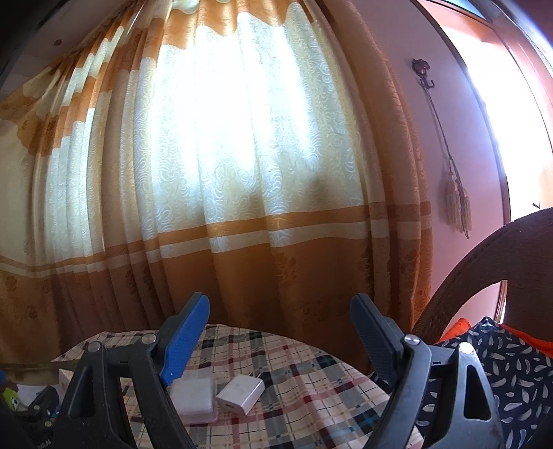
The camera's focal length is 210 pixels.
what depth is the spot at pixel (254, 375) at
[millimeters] 225
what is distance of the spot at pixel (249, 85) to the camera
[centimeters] 41.4
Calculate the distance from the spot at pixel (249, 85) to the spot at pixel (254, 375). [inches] 22.6
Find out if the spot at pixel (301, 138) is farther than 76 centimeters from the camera no
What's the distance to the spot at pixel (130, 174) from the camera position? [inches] 20.2
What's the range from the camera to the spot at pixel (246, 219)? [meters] 0.494
